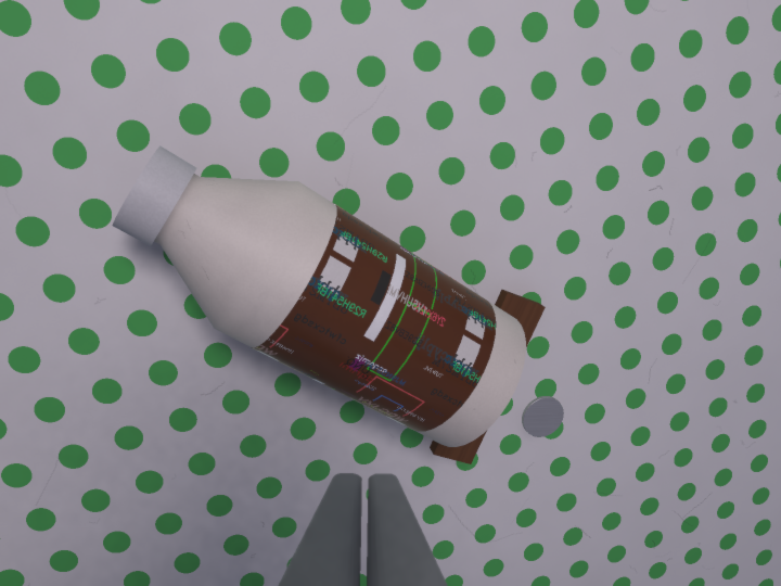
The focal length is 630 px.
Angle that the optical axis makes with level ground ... 68°
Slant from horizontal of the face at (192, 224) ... 30°
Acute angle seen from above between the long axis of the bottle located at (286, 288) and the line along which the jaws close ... 33°
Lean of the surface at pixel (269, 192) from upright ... 22°
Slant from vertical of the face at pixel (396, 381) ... 72°
